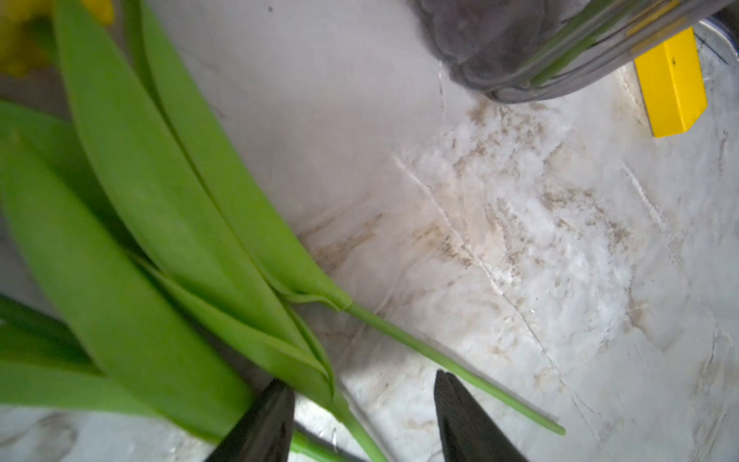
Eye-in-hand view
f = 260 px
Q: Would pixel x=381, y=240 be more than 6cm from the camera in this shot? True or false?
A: true
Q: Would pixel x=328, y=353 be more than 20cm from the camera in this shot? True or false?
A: false
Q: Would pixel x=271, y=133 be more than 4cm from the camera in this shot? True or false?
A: true
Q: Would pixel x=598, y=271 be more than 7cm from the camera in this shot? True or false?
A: true
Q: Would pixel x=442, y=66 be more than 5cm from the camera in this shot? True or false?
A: true
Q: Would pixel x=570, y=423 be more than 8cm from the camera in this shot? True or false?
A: true
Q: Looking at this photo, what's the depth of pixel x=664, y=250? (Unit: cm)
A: 18.3
